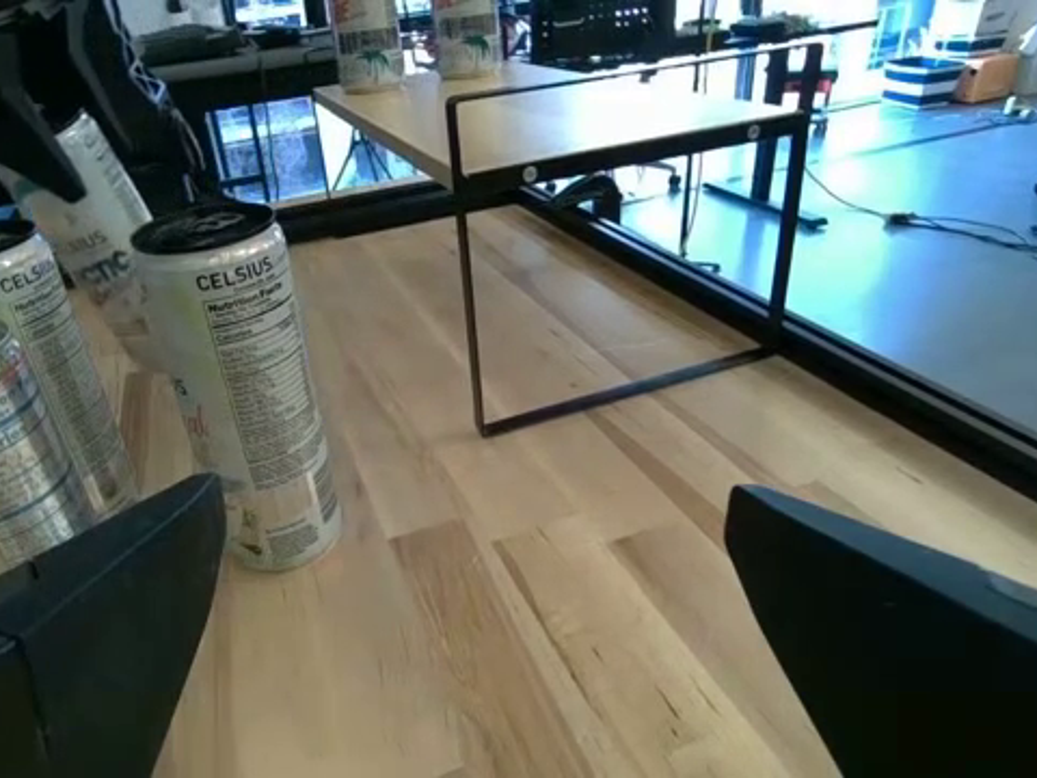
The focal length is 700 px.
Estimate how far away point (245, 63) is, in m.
1.06
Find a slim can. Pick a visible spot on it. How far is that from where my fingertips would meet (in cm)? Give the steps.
Where the fingertips would meet: pixel (494, 508), depth ~ 10.9 cm
Slim can: pixel (478, 31), depth ~ 60.7 cm
Ahead = object depth - fingertip depth = 60.7 - 10.9 = 49.8 cm
Right of the fingertips ~ 3.5 cm
Down from the fingertips ~ -33.0 cm
Distance = sqrt(ahead**2 + right**2 + down**2) = sqrt(49.8**2 + 3.5**2 + (-33.0)**2) = 59.8 cm
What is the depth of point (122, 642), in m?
0.07
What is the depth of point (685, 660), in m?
0.26
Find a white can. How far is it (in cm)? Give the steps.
Position in the image: (372, 61)
Opposite edges: (337, 48), (397, 40)
Span in pixels = sqrt((397 - 337)**2 + (48 - 40)**2) = 61 px
Physical span ~ 5.2 cm
Distance = focal length * physical span / span in pixels = 700 * 5.2 / 61 = 59.7 cm
